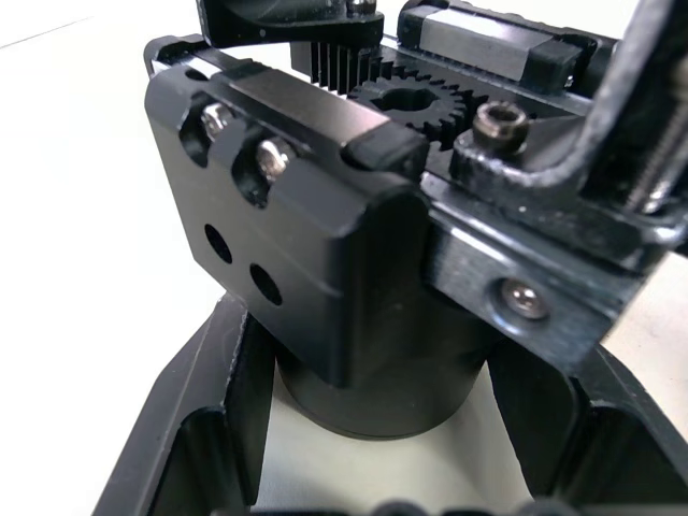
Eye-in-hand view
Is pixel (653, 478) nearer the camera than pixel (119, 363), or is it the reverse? Pixel (653, 478)
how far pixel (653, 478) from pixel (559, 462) Around 13 mm
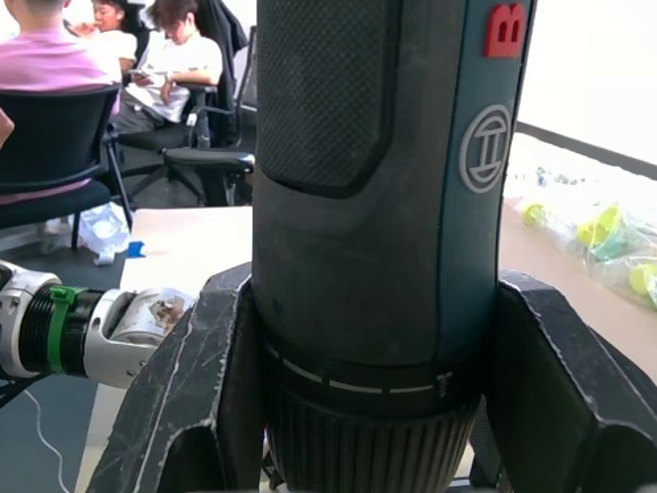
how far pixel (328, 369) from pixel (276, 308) Around 11 mm
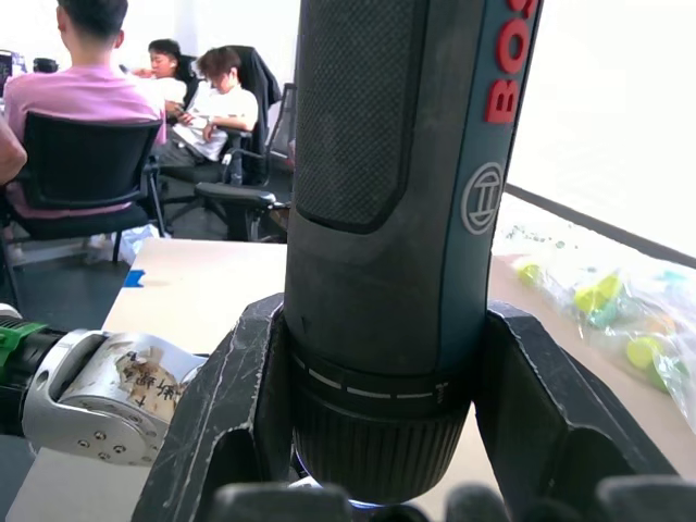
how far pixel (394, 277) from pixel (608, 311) Around 542 mm
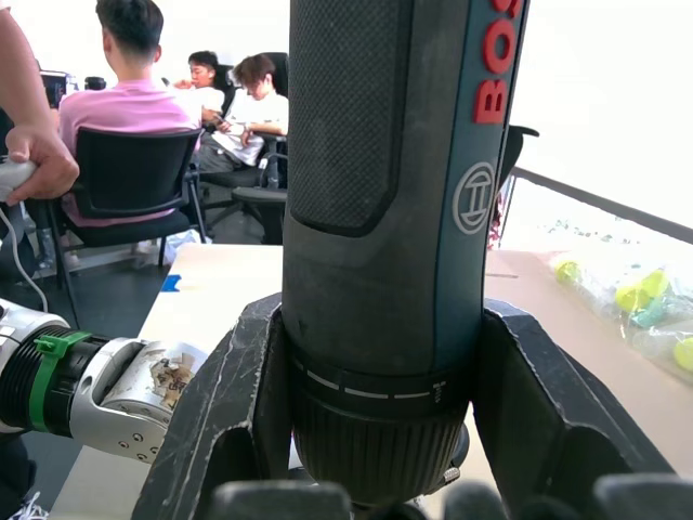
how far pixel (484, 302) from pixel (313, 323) Around 35 mm
